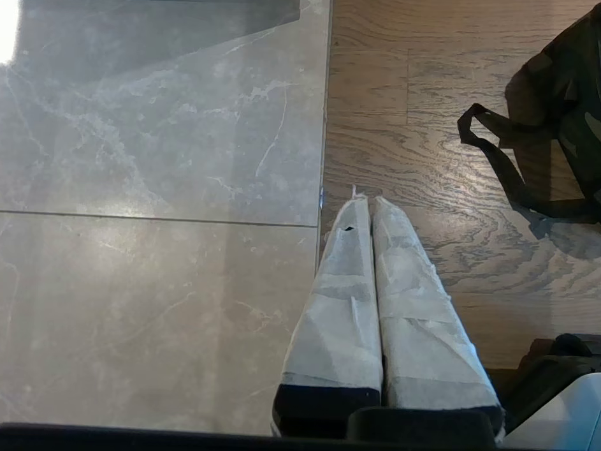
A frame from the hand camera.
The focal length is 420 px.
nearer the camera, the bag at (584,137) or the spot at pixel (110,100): the bag at (584,137)
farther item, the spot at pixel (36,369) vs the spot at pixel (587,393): the spot at pixel (36,369)
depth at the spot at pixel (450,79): 24.3 inches
